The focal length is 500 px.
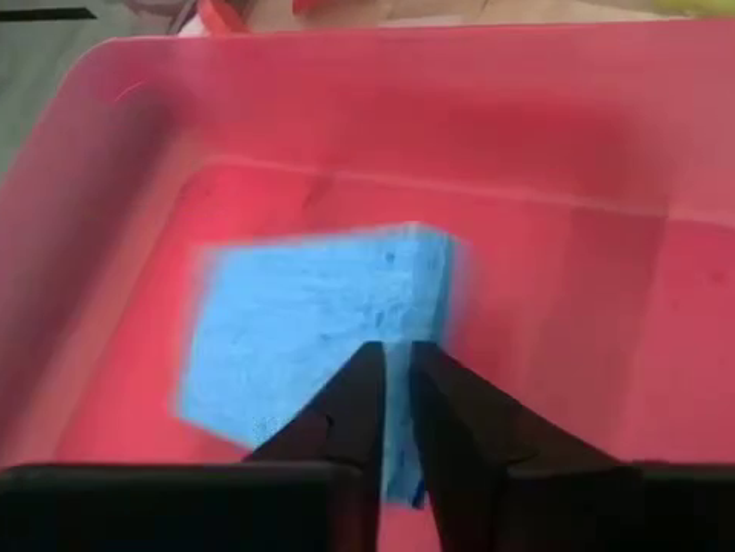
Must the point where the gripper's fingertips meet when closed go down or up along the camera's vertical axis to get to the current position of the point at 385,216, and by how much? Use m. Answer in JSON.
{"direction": "up", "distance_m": 0.042}

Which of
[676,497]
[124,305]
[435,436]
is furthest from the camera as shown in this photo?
[124,305]

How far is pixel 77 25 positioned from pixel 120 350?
272.7 centimetres

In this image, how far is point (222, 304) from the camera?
0.458ft

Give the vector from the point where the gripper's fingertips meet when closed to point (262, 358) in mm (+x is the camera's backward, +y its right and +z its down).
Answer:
(-15, -34, 1)

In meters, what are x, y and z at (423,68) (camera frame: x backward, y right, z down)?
(-0.147, 0.016, -0.061)

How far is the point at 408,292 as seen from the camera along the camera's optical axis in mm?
106

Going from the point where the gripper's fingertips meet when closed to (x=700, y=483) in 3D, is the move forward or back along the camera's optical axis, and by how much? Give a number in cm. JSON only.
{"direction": "back", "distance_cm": 7.4}

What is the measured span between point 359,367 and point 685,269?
0.110m

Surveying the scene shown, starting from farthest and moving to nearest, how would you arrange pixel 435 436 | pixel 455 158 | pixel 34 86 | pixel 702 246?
pixel 34 86, pixel 455 158, pixel 702 246, pixel 435 436

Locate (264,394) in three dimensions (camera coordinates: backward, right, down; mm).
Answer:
(-121, -26, 29)

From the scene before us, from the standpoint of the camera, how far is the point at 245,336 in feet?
0.428

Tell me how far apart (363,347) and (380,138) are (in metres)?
0.103

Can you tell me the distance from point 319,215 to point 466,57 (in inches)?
3.24

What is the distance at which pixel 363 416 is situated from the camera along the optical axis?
70 mm

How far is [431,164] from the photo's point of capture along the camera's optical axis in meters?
0.182

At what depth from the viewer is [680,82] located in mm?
125

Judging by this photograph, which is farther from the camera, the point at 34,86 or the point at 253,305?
the point at 34,86

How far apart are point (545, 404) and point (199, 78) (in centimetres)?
16.8

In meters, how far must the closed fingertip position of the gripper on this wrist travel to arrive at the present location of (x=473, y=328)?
0.054

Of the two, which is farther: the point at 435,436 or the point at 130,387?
the point at 130,387

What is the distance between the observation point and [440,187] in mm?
182

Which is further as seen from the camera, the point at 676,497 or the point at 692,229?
the point at 692,229

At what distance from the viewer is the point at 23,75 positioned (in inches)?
90.09

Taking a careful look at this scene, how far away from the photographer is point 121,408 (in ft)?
0.629

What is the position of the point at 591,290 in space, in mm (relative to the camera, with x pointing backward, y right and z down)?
(-150, 67, 4)

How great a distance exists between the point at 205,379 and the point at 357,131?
103 millimetres
